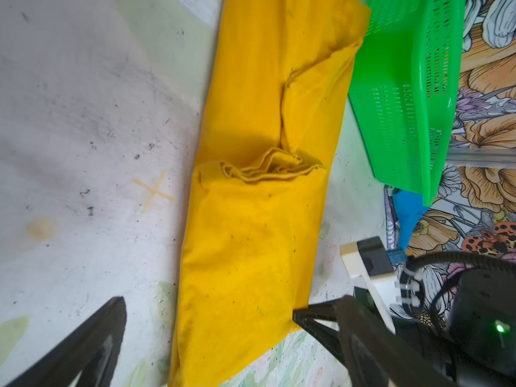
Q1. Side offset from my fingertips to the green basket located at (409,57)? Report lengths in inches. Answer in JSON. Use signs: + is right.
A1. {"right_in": 7.7}

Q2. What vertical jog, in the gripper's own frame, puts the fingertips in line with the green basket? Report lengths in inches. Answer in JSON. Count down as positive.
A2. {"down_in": -3.9}

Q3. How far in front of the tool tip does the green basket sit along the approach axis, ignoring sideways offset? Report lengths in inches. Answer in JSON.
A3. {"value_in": 8.2}

